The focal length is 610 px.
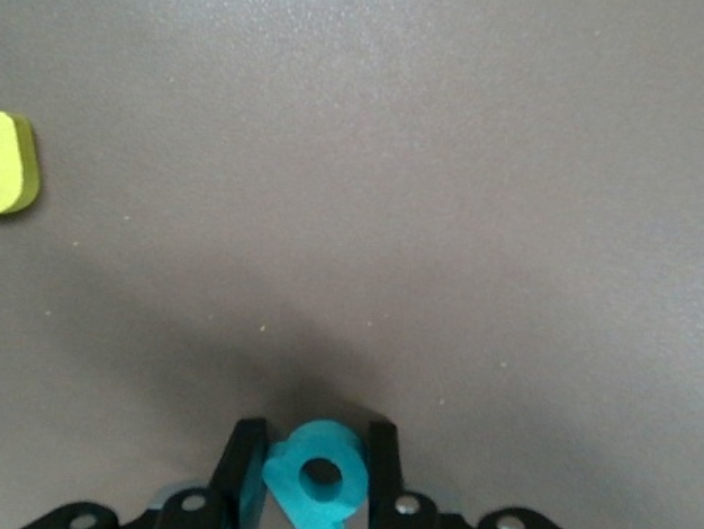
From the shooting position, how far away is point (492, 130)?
0.482 feet

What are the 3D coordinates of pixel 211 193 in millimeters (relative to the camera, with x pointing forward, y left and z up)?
(150, 35, 18)

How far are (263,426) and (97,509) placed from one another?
0.048 m

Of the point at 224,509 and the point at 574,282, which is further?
the point at 574,282

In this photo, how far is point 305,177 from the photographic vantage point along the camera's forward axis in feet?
0.490

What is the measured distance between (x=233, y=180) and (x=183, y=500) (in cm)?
7.3

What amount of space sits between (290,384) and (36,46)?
0.105 meters

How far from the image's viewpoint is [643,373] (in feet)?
0.511

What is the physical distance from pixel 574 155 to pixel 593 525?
9.8 cm

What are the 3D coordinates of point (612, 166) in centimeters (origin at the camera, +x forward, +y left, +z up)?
(14.8, -6.5, 2.4)

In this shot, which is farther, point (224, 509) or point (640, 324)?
point (640, 324)

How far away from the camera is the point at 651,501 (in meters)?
0.161

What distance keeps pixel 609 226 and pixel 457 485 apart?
0.078 m

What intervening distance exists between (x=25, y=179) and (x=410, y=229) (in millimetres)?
94

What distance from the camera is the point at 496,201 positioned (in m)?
0.150

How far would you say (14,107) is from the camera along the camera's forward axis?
5.82 inches

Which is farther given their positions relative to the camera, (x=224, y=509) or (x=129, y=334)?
(x=129, y=334)

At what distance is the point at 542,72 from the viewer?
0.145 m

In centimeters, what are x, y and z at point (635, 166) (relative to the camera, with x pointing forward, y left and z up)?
(14.8, -7.0, 2.4)

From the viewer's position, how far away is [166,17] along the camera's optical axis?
0.144 meters

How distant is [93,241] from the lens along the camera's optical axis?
15.3cm
